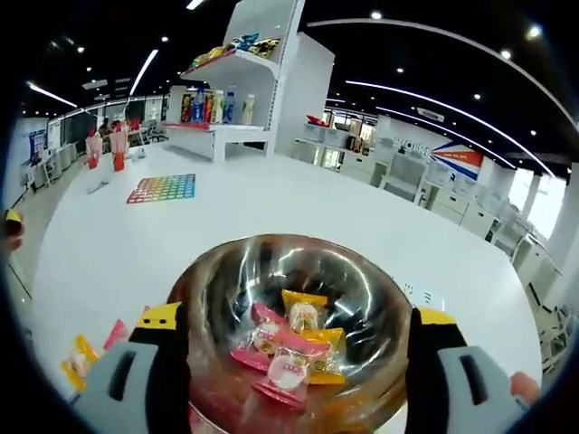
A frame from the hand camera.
| pixel [425, 268] distance from viewpoint (centimeters) | 33.0 |
| measured distance the bowl at pixel [362, 272] to pixel [338, 219] (centimeters) | 30.3 |
| depth of the bowl at pixel [362, 272] (centimeters) | 16.7 |
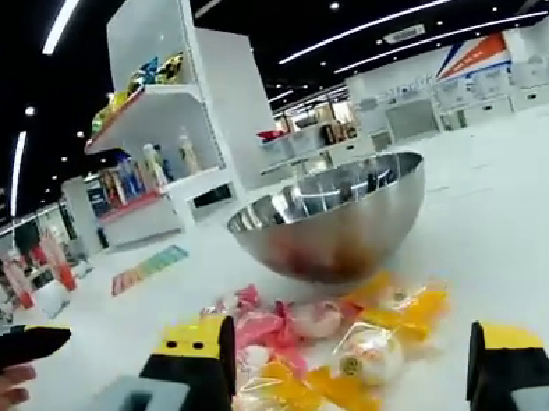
| the shiny steel bowl at pixel [335, 213] distance from viewpoint (centimeters) | 19.0 |
| measured distance the white display shelf at pixel [156, 124] to the shiny steel bowl at pixel [335, 213] (centimeters) | 129.5 |
| depth of the white display shelf at pixel [156, 124] (centimeters) | 127.3 |
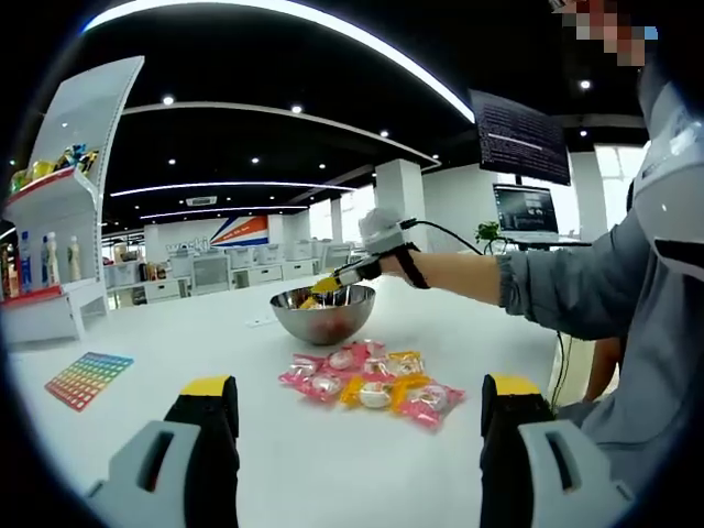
| the steel bowl at pixel [323, 312] distance from viewpoint (centimeters) | 33.9 |
| measured distance the steel bowl at pixel [323, 312] to the monitor at pixel [527, 209] (centimeters) | 98.8 |
| depth of pixel [447, 77] (centimeters) | 184.8 |
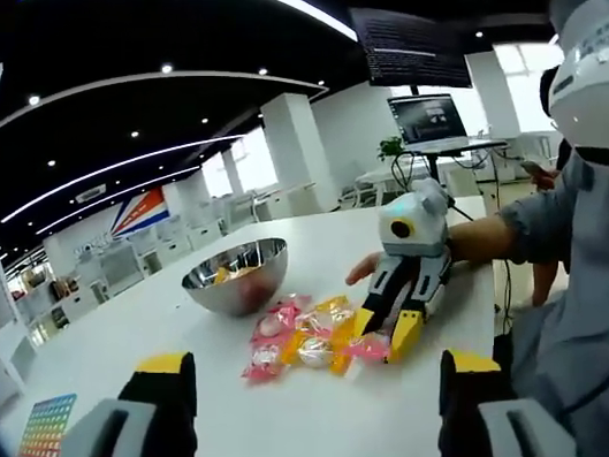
| pixel [320, 271] distance from viewpoint (centimeters) | 48.5 |
| measured distance pixel [311, 88] to pixel [358, 98] (centimeters) | 103.2 |
| depth of pixel [367, 372] (centimeters) | 20.5 |
